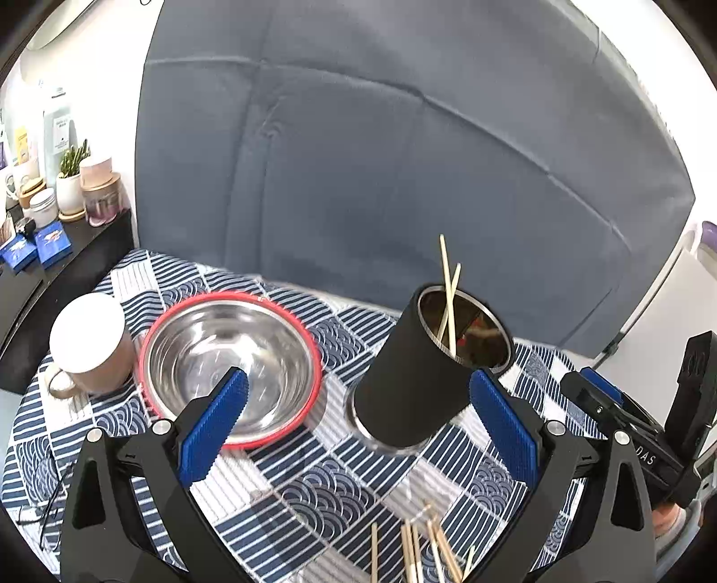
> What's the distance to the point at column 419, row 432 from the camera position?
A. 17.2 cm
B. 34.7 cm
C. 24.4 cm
C.
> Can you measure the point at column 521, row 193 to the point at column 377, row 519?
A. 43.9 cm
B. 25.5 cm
A.
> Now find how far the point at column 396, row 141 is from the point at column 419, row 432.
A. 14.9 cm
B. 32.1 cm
B.
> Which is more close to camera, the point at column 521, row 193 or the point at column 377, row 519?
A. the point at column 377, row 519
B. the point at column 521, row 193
A.
